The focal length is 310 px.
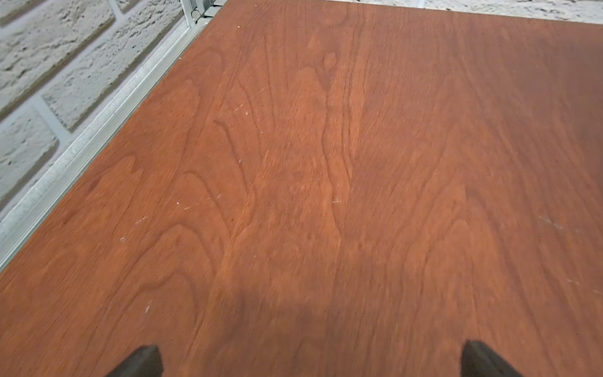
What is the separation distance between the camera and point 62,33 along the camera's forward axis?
265 mm

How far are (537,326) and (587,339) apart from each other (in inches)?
0.90

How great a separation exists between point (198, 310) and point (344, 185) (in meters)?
0.114

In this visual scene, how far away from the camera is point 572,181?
210 mm

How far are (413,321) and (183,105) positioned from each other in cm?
23.7

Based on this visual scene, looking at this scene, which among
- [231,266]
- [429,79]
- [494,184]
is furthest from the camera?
[429,79]

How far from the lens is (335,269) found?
0.183 meters

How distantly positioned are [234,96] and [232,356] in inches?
7.75

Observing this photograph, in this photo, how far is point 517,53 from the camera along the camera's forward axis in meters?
0.300

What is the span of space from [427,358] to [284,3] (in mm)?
378

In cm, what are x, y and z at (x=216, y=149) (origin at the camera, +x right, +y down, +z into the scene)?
(-6.5, -2.8, 24.4)

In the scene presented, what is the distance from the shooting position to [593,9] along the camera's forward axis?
1.084 feet

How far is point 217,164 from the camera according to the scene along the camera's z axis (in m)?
0.235

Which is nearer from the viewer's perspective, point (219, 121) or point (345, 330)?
point (345, 330)

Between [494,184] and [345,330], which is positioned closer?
[345,330]

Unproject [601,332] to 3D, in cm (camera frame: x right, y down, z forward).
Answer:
(15.2, 6.8, 15.6)

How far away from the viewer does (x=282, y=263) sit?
187 mm

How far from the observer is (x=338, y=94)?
0.275 m

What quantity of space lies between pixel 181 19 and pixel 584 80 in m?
0.437

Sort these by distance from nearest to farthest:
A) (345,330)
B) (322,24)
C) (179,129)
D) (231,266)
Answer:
1. (345,330)
2. (231,266)
3. (179,129)
4. (322,24)

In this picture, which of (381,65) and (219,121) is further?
(381,65)

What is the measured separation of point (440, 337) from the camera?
15.9cm

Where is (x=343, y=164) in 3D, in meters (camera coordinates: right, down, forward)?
(0.031, -0.017, 0.228)
